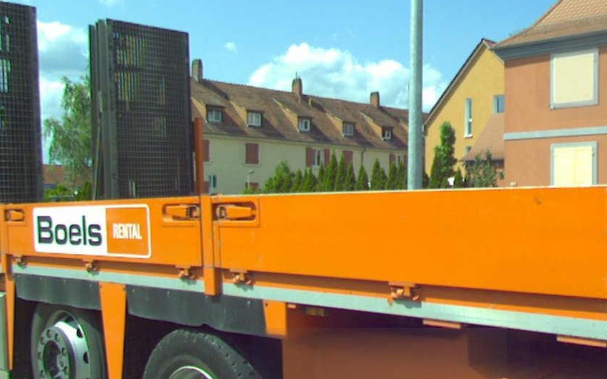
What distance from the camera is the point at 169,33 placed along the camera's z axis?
7.38 metres

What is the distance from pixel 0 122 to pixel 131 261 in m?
3.30

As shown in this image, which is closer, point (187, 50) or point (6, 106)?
point (6, 106)

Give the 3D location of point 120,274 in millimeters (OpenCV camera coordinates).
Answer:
(-915, 419, 3768)

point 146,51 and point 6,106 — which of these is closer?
point 6,106

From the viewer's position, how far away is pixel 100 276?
13.0 feet

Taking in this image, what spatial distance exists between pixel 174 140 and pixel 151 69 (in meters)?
0.71

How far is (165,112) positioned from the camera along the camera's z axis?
7.33 meters

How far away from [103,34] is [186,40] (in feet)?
2.62

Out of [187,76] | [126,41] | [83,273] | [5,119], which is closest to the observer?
[83,273]

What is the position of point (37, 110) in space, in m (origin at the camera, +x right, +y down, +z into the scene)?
(-2.26, -0.66, 6.48)

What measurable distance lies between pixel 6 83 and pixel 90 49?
0.97 m

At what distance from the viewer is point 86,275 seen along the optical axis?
4130 millimetres

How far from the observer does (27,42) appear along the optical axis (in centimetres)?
644

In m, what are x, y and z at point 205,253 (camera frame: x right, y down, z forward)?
(-0.41, 0.27, 3.13)

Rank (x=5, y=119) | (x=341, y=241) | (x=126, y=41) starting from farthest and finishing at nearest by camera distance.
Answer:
(x=126, y=41)
(x=5, y=119)
(x=341, y=241)

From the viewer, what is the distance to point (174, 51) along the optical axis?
7397 mm

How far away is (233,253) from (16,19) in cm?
443

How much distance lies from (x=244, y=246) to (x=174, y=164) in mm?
4611

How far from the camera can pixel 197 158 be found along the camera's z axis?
293 inches

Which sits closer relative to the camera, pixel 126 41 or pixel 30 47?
pixel 30 47

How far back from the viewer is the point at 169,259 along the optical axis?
332cm

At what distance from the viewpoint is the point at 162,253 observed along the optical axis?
3.33 m
